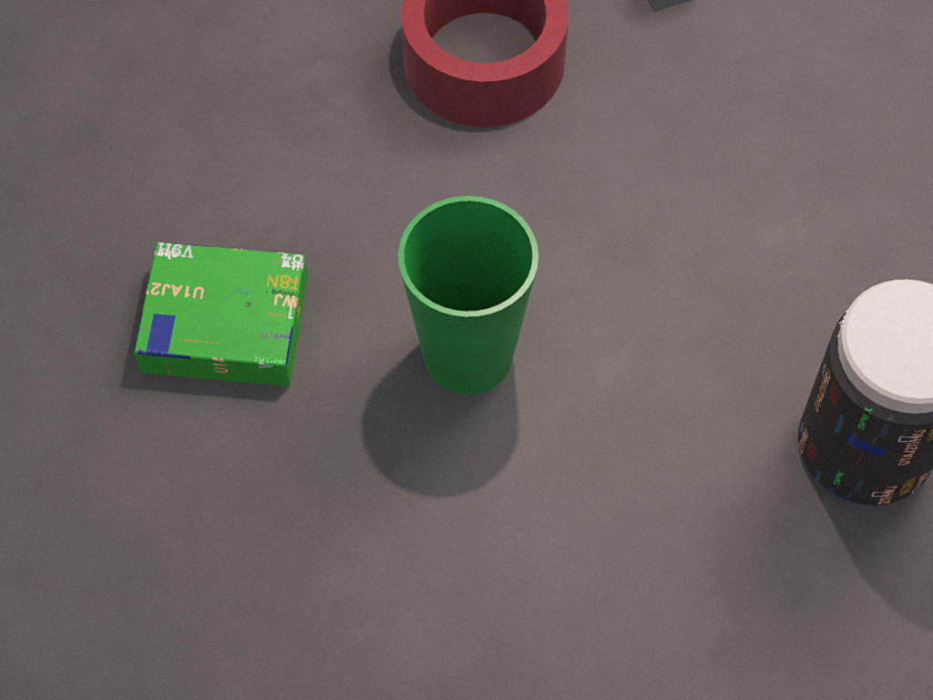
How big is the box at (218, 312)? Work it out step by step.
True size ≈ 9.1 cm
Edges: (143, 306), (299, 320)
Size in the image = sqrt((299 - 143)^2 + (320 - 306)^2) = 157 px
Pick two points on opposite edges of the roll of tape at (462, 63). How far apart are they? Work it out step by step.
True size ≈ 9.9 cm
Edges: (404, 63), (564, 63)
Size in the image = 564 - 404 = 160 px
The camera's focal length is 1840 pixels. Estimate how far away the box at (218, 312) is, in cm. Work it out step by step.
Distance = focal length * true size / size in the image = 1840 * 9.1 / 157 = 106.6 cm
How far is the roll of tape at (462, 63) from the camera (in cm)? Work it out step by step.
Distance = focal length * true size / size in the image = 1840 * 9.9 / 160 = 113.8 cm
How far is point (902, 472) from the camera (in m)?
0.989
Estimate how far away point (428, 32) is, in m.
1.173
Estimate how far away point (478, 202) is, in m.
0.994
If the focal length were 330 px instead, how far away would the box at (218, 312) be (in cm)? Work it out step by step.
Distance = focal length * true size / size in the image = 330 * 9.1 / 157 = 19.1 cm
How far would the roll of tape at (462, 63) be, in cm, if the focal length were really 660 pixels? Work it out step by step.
Distance = focal length * true size / size in the image = 660 * 9.9 / 160 = 40.8 cm
